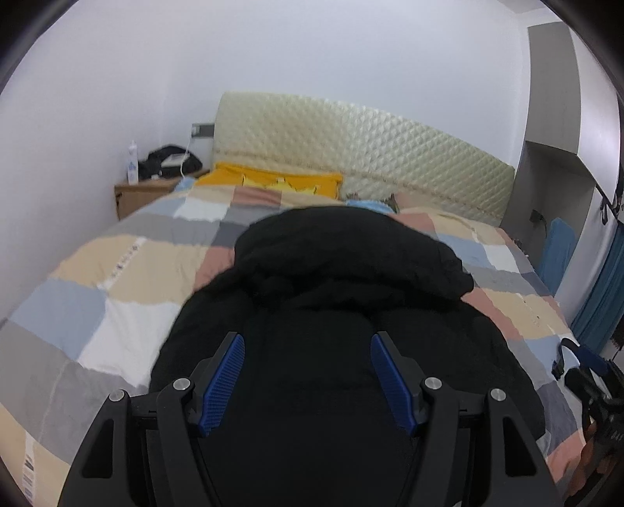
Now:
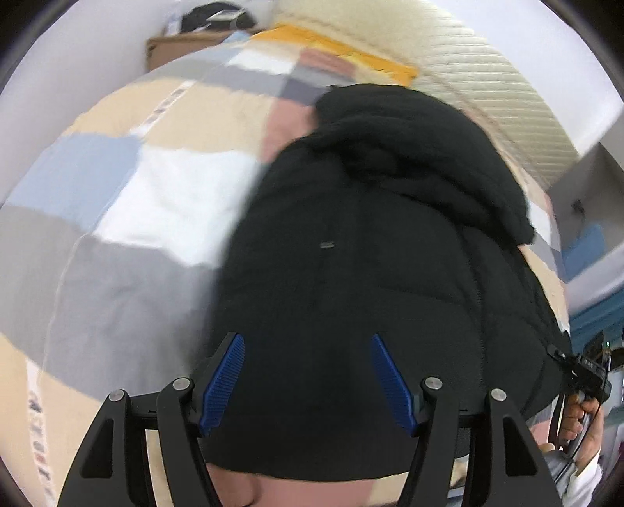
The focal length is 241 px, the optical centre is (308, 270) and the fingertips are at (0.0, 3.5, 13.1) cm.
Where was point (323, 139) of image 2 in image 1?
[219, 282]
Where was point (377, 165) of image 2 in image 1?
[276, 289]
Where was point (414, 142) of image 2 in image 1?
[298, 259]
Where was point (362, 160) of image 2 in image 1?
[259, 289]
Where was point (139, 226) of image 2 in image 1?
[106, 359]
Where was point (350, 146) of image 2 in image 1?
[249, 280]
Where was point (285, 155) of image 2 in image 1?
[192, 301]
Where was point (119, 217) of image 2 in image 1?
[93, 352]
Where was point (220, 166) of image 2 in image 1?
[159, 315]
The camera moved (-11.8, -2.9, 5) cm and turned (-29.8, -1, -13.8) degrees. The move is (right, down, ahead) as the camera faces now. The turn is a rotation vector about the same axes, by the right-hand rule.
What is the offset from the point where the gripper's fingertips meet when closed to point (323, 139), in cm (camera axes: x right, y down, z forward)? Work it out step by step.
Match in image 1: (219, 282)
Lens distortion: noticeable, but triangulation still works here
Without the rotation = (219, 282) rotated by (29.8, 1, 13.8) degrees = (228, 123)
Parallax in x = 228 - 323 = -95 px
Pixels from centre = 228 - 308 = -80 px
Depth = (focal length × move right - pixels from centre × move ahead) / parallax = (241 × (-11.8) - (-80) × 5) / (-95) = (-2843.8 - (-400)) / (-95) = -2443.8 / (-95) = 25.7 cm
Right of the camera ≈ 1.8 cm
Down from the camera ≈ -15.8 cm
Offset = (right, down, depth) - fingertips = (1.8, -15.8, 25.7) - (0.0, 3.5, 13.1) = (1.8, -19.3, 12.6) cm
Is that point where the fingertips would close? no
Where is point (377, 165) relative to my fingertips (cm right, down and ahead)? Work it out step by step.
Match in image 1: (276, 289)
Lens distortion: too large to triangulate
Estimated depth ≈ 27.8 cm
Right of the camera ≈ 8.9 cm
Down from the camera ≈ -13.5 cm
Offset = (right, down, depth) - fingertips = (8.9, -13.5, 27.8) - (0.0, 3.5, 13.1) = (8.9, -17.0, 14.7) cm
Is that point where the fingertips would close? no
